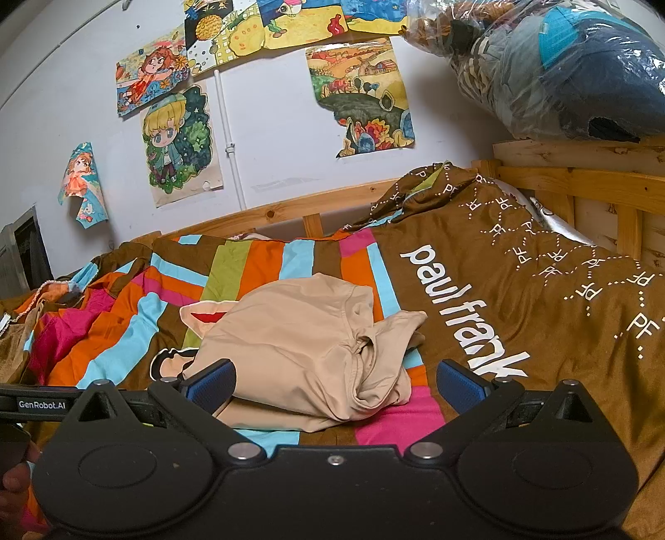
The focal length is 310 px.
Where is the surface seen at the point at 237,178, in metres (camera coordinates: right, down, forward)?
(-0.300, -0.327, 0.862)

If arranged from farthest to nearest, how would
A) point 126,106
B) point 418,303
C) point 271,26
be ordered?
point 126,106 > point 271,26 > point 418,303

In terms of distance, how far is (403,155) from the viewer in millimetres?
834

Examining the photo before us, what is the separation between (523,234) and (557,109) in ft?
0.817

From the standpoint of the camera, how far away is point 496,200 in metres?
0.572

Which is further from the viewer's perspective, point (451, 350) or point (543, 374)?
point (451, 350)

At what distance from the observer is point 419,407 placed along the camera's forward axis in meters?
0.284

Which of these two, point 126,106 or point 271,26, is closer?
point 271,26

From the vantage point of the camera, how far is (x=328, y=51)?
0.725 m

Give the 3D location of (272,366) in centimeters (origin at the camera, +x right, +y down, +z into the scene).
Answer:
(-6.6, 8.2, 31.1)

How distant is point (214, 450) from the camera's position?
56mm

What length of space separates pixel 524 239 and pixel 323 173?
0.583 m

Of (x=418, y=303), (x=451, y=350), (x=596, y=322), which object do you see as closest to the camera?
(x=596, y=322)

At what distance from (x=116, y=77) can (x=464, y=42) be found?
1.127 meters

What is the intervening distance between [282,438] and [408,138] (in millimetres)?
830

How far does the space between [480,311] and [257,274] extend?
503 millimetres

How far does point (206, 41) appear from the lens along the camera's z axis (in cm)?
68.7

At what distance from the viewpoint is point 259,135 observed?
81.9cm

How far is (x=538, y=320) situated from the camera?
1.108ft

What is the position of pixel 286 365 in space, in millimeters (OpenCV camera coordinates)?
(-52, 80, 310)

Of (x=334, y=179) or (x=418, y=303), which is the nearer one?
(x=418, y=303)

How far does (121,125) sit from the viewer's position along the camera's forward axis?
30.76 inches

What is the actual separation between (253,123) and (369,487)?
95.5 centimetres
